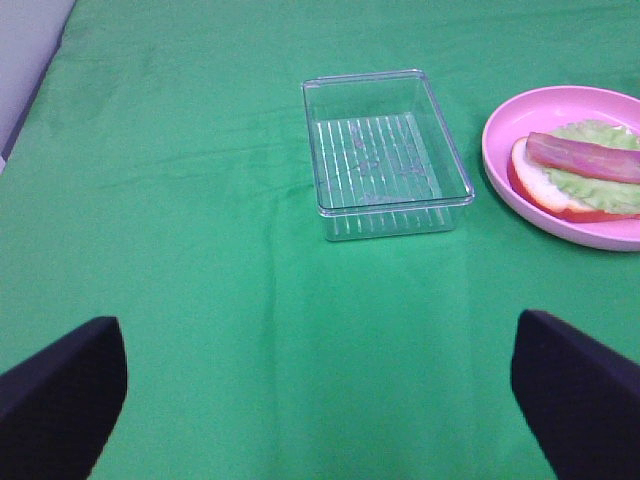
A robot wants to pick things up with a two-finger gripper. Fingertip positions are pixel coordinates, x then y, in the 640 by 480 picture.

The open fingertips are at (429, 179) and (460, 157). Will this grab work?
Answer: No

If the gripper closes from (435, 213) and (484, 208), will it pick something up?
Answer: No

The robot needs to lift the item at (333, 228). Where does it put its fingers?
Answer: [[416, 156], [464, 153]]

